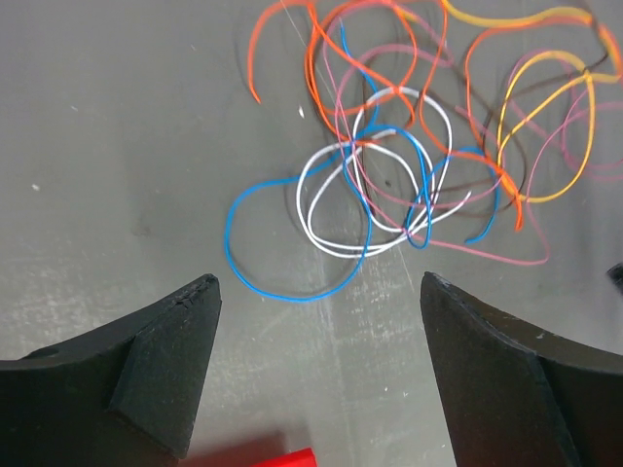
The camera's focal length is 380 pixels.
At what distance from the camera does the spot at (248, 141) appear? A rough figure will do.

0.25 m.

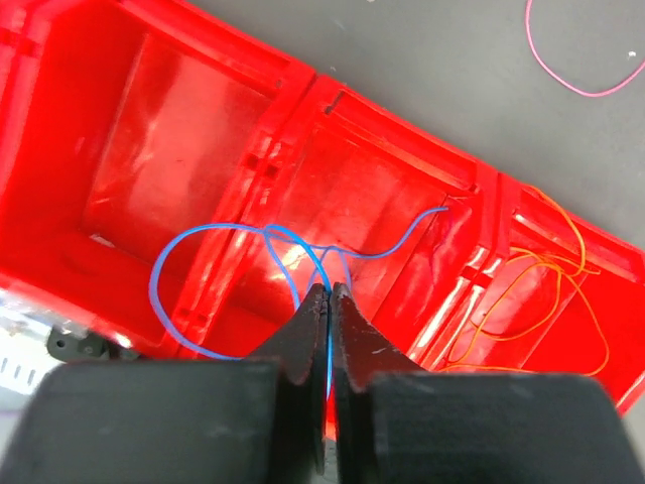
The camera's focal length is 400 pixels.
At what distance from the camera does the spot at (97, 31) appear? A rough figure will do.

0.21 m.

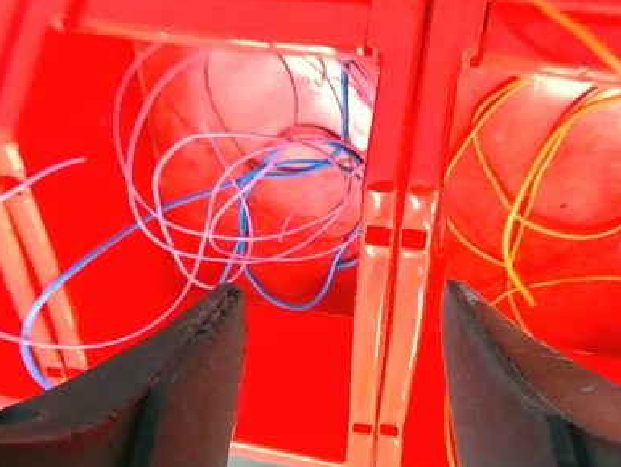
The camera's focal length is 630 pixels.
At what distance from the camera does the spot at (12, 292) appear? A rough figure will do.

0.22 m.

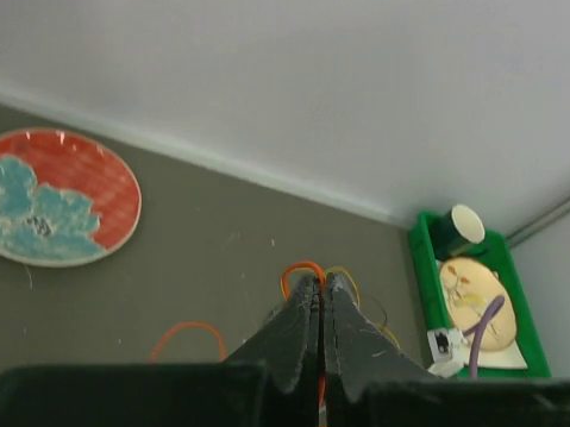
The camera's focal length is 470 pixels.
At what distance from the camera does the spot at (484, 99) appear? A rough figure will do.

0.74 m.

